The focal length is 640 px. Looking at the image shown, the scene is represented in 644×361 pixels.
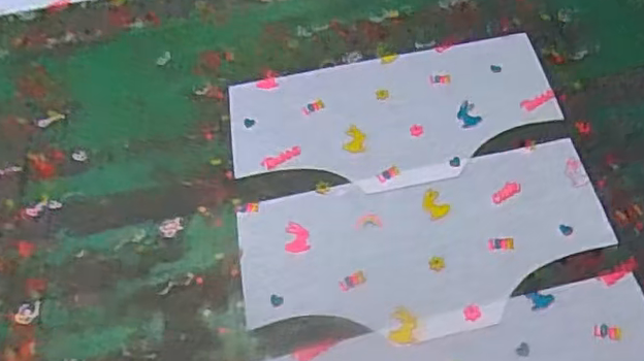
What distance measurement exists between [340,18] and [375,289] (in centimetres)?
31.6

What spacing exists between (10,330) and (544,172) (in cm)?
46.1

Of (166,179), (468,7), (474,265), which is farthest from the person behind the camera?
(468,7)

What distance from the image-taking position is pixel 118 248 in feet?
1.88

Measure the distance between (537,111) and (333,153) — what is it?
0.642ft

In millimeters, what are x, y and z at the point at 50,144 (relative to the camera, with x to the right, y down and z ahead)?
(-256, -34, 646)

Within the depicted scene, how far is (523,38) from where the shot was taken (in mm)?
632

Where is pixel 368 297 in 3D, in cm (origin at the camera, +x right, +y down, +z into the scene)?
(3.9, 9.4, 51.2)

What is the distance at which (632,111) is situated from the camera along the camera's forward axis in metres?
0.57

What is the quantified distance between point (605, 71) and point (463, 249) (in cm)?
24.1

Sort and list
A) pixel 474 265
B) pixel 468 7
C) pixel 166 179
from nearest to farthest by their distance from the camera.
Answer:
pixel 474 265
pixel 166 179
pixel 468 7

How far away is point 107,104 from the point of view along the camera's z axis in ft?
2.15

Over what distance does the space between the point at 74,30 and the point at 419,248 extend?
458 mm

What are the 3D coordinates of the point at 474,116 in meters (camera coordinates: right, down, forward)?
(0.145, -0.061, 0.592)

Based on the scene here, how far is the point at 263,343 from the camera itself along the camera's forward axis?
50.8 centimetres

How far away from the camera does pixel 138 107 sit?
0.65m

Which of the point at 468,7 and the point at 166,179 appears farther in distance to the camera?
the point at 468,7

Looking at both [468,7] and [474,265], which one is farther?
[468,7]

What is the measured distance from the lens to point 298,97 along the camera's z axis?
636 millimetres

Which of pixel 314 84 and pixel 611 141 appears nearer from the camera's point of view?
pixel 611 141

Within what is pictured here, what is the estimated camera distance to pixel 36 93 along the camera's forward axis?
0.68 metres

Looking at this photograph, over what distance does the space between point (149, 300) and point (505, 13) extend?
0.44 m

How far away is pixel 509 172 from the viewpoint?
551mm
